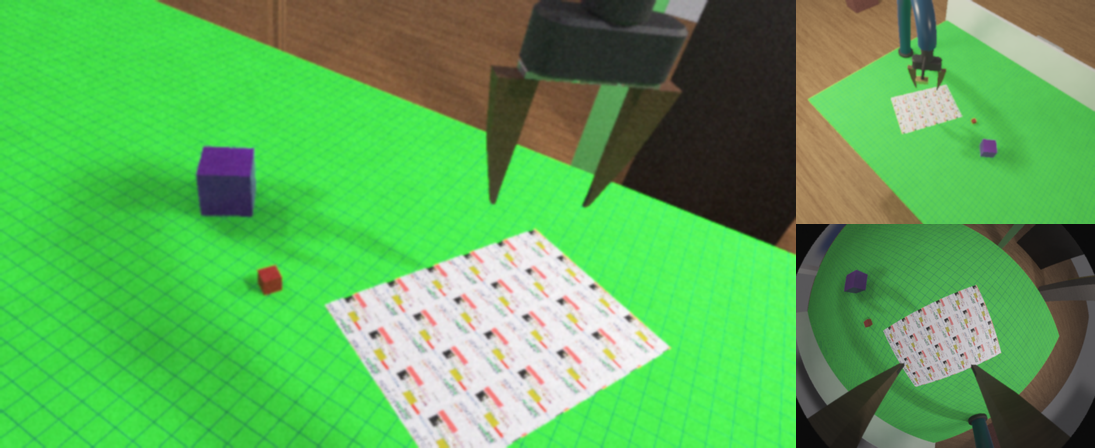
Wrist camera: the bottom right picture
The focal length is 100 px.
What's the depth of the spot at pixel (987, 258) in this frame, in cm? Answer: It's 21.5 cm away.
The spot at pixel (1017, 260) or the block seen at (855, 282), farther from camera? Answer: That would be the spot at pixel (1017, 260).
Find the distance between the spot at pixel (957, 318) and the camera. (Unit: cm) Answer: About 25.3 cm.
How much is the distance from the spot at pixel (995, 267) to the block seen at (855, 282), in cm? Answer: ~41.7 cm
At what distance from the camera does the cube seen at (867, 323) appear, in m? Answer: Depth: 0.239 m.
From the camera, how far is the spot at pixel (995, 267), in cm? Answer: Roughly 22.0 cm.
